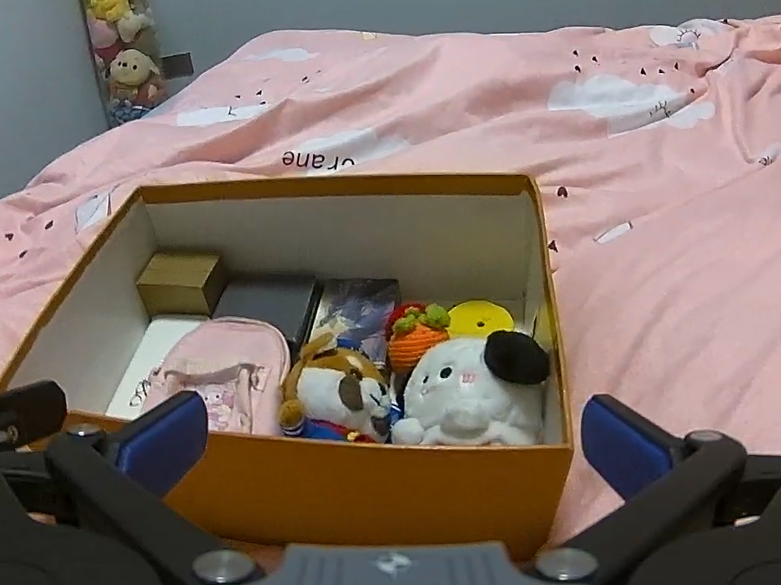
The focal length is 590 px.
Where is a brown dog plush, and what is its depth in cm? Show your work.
Pixel: (335, 396)
Opposite edges: (282, 384), (388, 391)
Apparent size = sqrt((388 - 282)**2 + (391 - 384)**2) = 106 px
Physical size ~ 6.0 cm
Depth = focal length * physical size / apparent size = 590 * 6.0 / 106 = 33.4 cm
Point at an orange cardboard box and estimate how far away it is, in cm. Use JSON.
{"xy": [455, 238], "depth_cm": 41.1}
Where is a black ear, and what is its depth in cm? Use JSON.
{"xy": [512, 354], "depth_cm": 29.2}
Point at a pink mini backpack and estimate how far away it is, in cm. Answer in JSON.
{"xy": [235, 361], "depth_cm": 33.8}
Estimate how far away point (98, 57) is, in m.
1.898
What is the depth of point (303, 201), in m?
0.405
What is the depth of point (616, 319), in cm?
33.0
